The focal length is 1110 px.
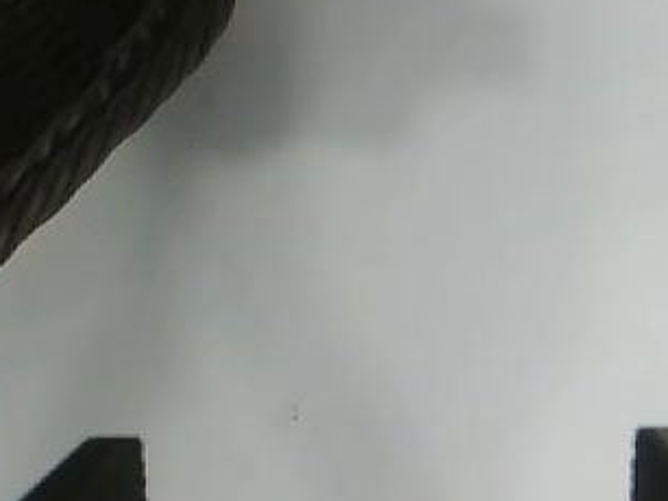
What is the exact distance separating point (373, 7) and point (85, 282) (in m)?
0.118

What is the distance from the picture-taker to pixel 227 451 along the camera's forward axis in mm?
328

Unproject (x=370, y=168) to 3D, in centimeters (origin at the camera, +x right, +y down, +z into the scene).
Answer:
(1.1, -2.3, 31.6)

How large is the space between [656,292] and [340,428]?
3.78 inches

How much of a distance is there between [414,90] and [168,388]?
0.113 metres

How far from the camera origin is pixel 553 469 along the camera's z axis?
12.16 inches

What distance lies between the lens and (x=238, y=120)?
324 millimetres

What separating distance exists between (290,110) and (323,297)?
0.055 metres

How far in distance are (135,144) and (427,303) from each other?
98 mm

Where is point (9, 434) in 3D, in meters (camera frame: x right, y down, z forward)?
(-0.098, 0.056, 0.343)

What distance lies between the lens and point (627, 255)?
302mm

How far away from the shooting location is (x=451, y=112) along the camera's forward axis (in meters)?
0.310

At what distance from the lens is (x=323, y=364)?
0.321 m

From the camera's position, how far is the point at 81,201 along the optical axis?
0.335m

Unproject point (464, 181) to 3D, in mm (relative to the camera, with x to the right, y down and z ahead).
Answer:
(37, -19, 310)

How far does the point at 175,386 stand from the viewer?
0.331 meters

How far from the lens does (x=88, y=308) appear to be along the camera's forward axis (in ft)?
1.104

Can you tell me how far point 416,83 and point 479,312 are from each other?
0.219 ft
